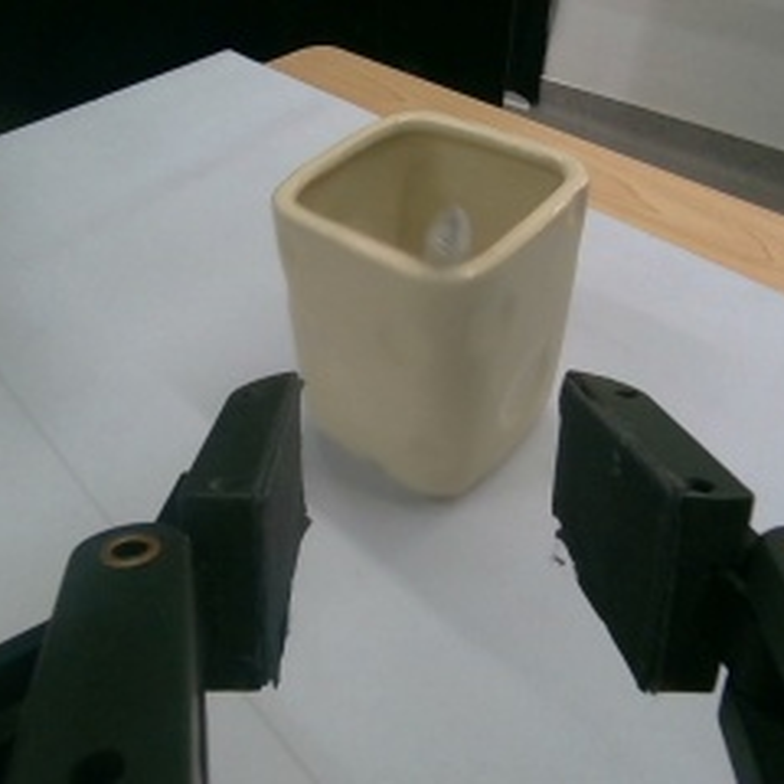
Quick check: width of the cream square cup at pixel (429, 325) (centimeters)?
9.5 centimeters
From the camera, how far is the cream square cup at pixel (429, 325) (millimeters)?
199 millimeters
